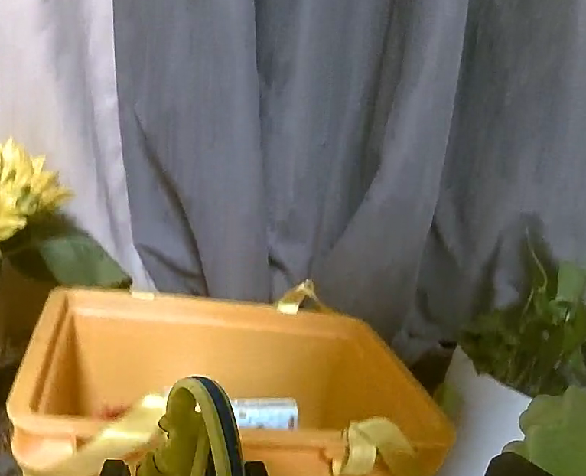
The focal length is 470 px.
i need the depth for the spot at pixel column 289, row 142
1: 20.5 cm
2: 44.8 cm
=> 2: 44.8 cm
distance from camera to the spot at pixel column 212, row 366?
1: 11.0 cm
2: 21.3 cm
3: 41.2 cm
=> 3: 41.2 cm
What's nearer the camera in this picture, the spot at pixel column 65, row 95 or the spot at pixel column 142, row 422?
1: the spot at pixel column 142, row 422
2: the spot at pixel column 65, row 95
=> 1: the spot at pixel column 142, row 422
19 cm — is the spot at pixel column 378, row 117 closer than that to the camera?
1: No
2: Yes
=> 1: No
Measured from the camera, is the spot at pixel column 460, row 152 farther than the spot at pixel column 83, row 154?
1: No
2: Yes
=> 2: Yes
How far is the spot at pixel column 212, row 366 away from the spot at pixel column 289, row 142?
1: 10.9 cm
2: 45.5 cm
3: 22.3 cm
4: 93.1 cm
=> 3: 22.3 cm
